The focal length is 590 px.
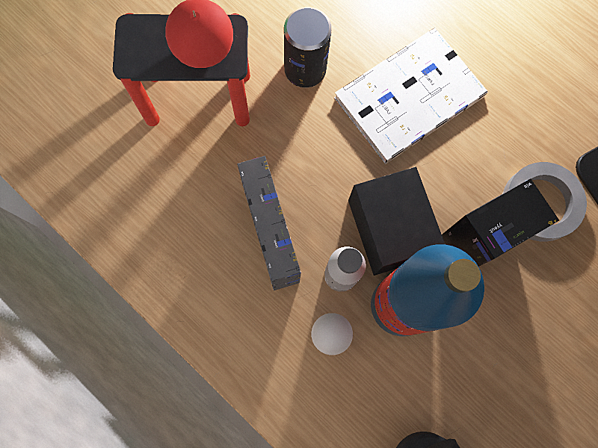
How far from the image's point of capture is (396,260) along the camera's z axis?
78.1cm

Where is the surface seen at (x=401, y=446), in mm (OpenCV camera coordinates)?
(136, 293, 781)

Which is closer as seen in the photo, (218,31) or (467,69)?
(218,31)

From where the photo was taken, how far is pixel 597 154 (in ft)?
2.942

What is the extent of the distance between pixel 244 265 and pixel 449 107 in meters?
0.392

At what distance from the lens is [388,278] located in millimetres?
736

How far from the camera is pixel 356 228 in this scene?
34.41 inches

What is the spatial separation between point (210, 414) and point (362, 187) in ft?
2.978

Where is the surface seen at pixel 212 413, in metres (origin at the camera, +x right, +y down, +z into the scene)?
(-0.221, 0.486, 1.519)

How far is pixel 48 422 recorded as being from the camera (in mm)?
649

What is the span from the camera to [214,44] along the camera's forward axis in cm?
70.1

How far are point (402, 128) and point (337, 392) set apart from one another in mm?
397

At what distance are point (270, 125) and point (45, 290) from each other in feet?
1.952

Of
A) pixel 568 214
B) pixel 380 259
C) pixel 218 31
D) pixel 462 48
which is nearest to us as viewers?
pixel 218 31

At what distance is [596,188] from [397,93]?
1.081 feet

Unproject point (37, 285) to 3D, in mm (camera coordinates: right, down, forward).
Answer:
(-503, 118, 1138)

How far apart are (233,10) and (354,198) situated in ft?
1.244

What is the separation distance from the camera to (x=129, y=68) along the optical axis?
0.757m

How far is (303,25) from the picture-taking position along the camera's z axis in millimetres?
812

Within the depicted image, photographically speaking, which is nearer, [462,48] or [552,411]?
[552,411]

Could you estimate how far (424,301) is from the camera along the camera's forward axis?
1.955ft

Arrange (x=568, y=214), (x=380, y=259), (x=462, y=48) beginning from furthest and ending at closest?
(x=462, y=48) → (x=568, y=214) → (x=380, y=259)
